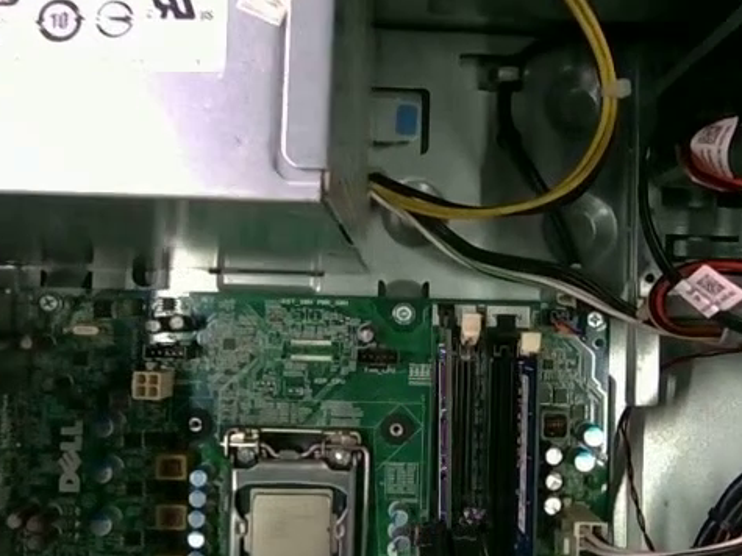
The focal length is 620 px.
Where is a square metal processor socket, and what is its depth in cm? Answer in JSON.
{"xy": [291, 531], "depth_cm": 22.6}
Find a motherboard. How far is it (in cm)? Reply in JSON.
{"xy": [180, 461], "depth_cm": 22.6}
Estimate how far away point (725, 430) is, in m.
0.253
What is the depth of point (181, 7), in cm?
9.3
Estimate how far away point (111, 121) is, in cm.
9.3
